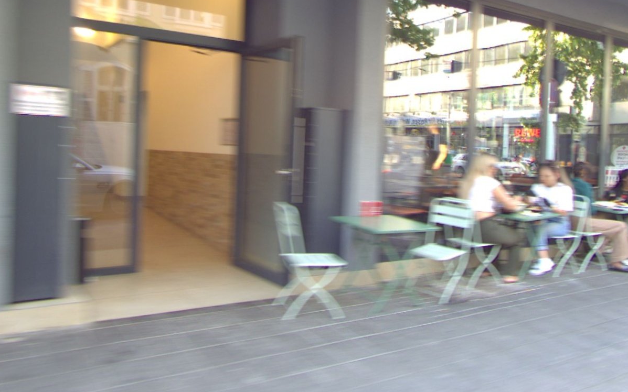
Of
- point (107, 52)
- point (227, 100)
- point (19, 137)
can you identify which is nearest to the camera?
point (19, 137)

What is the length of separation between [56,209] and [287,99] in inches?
87.3

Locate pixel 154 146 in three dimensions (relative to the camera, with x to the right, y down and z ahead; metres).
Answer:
(-2.73, -0.81, 8.61)

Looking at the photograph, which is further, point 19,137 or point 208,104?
point 208,104

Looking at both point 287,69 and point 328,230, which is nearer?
point 287,69

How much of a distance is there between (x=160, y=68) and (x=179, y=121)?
1311mm

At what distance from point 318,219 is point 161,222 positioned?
12.8 feet

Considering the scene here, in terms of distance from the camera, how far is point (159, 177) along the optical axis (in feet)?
27.8

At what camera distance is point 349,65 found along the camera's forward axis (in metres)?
5.15

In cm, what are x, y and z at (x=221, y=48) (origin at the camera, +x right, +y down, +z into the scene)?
(-105, -160, 568)

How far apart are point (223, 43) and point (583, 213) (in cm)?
471

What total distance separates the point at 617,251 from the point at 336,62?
13.8ft

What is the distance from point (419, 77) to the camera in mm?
47091

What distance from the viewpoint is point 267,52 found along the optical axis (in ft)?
17.8

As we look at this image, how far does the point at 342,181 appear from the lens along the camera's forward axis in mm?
5228

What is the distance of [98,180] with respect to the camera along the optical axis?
11.7 m

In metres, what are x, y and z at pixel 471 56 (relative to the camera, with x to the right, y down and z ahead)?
(1.81, -1.54, 5.98)

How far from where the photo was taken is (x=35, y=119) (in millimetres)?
3619

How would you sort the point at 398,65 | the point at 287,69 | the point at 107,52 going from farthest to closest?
the point at 398,65 → the point at 107,52 → the point at 287,69

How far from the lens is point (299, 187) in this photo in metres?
5.19

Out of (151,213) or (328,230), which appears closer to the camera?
(328,230)

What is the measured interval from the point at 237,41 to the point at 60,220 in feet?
9.12

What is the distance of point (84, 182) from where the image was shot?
11.3 m
